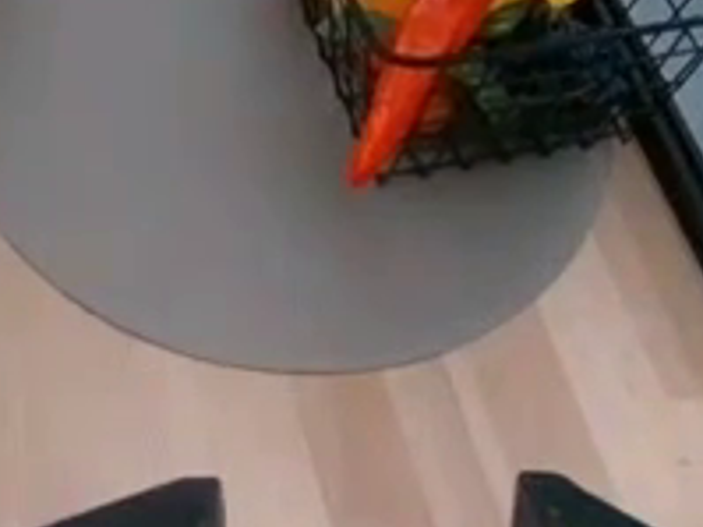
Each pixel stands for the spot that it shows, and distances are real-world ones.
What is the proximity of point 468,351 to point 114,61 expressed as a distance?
0.858 feet

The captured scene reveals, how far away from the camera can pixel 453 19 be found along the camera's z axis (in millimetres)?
579

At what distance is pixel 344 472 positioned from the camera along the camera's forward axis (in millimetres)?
544

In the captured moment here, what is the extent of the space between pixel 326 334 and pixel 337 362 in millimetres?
17

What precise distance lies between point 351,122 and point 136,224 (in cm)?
14.3

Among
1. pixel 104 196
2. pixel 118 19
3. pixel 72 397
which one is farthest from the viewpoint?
pixel 118 19

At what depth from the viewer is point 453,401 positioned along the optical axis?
0.58m

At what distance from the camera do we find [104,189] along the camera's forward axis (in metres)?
0.61

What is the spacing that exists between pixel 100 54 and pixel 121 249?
0.14 metres

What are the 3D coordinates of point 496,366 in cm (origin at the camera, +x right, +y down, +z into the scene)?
(7.2, 5.3, 59.3)

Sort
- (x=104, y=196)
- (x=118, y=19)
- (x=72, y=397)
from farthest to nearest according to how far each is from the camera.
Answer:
1. (x=118, y=19)
2. (x=104, y=196)
3. (x=72, y=397)

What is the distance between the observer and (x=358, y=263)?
0.61 m

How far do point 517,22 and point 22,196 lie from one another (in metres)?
0.27

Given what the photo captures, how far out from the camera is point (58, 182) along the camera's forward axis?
60.7cm

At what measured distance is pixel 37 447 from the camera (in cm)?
52.1

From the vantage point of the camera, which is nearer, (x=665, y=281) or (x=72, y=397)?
(x=72, y=397)

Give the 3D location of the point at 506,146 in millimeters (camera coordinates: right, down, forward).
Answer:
(85, -64, 665)

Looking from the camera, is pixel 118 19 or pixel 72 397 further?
pixel 118 19

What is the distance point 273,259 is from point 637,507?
0.22 meters

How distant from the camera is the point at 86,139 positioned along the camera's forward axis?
0.62m

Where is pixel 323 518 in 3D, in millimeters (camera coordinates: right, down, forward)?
(-14, 119, 529)

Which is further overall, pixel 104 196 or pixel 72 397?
pixel 104 196

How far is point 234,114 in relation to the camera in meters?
0.65
